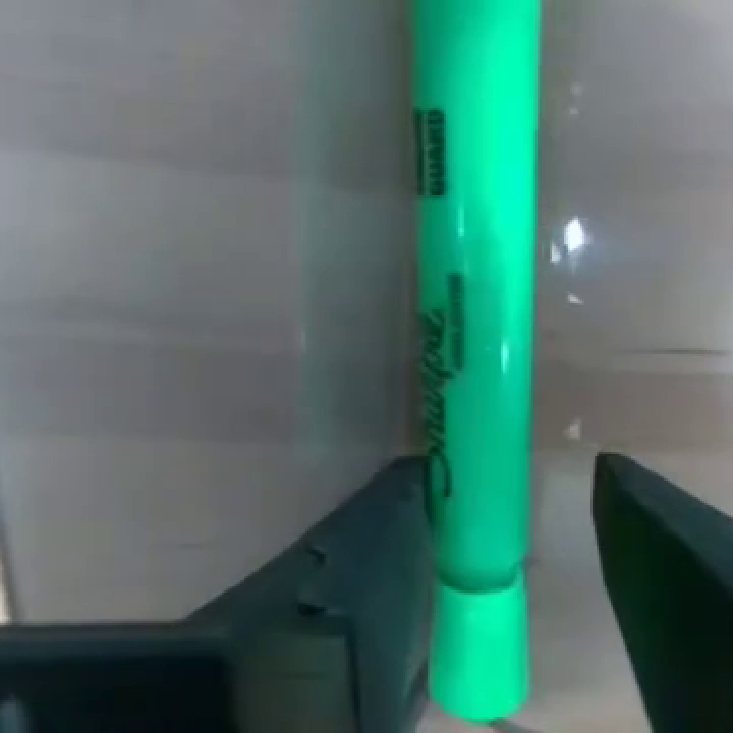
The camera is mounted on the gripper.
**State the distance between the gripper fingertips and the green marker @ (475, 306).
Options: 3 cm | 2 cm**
3 cm

